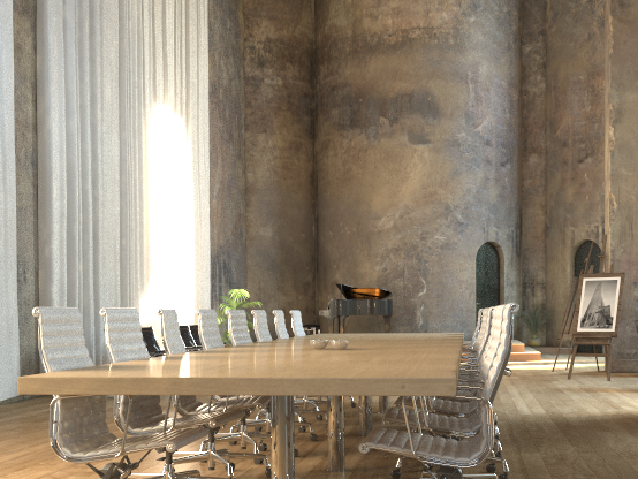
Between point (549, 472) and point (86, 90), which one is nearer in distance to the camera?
point (549, 472)

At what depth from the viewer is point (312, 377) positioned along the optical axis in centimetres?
355

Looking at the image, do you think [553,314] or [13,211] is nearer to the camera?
[13,211]

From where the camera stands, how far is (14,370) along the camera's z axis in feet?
36.5

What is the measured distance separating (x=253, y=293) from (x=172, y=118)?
7193 millimetres

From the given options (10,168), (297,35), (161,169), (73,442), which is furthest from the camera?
(297,35)

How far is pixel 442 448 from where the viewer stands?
4.02m

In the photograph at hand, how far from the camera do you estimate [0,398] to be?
10753mm

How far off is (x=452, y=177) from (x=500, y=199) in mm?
1404

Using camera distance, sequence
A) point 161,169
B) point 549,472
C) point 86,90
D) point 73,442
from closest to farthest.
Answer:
point 73,442
point 549,472
point 86,90
point 161,169

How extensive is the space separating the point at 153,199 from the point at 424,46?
9.46 meters

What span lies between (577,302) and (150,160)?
6.96m

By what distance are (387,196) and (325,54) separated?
4.00 meters

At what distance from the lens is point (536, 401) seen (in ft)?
36.2

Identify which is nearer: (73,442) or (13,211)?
(73,442)

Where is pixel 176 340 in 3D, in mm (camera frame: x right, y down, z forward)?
(-854, 605, 6043)

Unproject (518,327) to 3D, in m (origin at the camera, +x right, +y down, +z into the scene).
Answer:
(4.80, 2.12, 24.24)

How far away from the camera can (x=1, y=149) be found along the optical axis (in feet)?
36.5

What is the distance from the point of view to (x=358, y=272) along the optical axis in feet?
77.4

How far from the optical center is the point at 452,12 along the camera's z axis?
23521 mm

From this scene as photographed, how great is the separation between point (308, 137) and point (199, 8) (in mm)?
6236

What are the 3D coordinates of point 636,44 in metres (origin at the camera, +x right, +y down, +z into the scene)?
(4.99, -3.04, 16.36)

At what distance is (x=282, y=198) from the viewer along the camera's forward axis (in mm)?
24435
